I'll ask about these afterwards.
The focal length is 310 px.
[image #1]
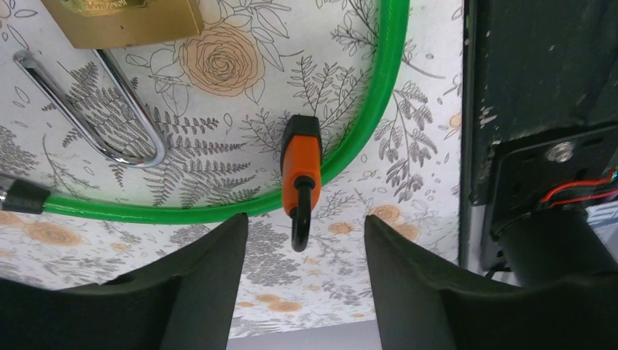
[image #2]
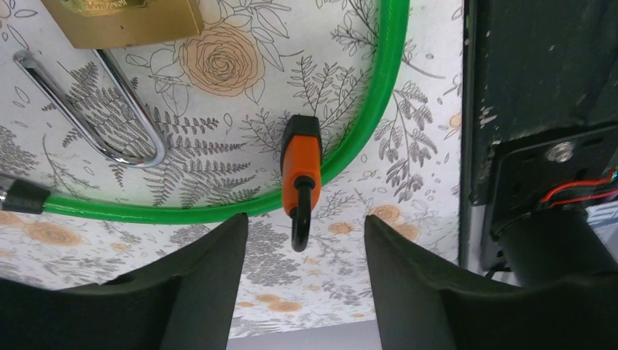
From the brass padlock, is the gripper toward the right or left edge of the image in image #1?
right

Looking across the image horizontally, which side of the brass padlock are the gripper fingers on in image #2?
right

